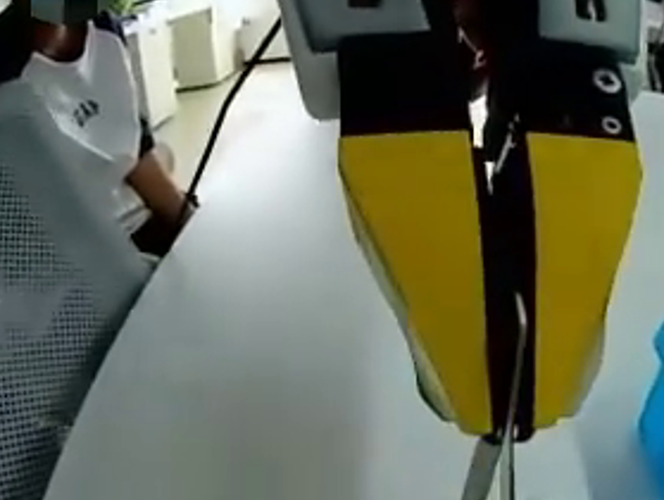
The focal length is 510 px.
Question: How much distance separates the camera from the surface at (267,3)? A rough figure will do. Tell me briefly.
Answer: About 4076 mm from the camera.

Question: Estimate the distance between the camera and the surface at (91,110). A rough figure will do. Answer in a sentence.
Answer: It's 727 mm away.

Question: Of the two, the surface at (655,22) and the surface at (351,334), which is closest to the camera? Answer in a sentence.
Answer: I'd say the surface at (351,334).

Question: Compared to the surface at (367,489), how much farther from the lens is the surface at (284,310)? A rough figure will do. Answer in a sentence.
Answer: The surface at (284,310) sits 97 mm further back.

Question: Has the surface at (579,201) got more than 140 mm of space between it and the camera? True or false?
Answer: False

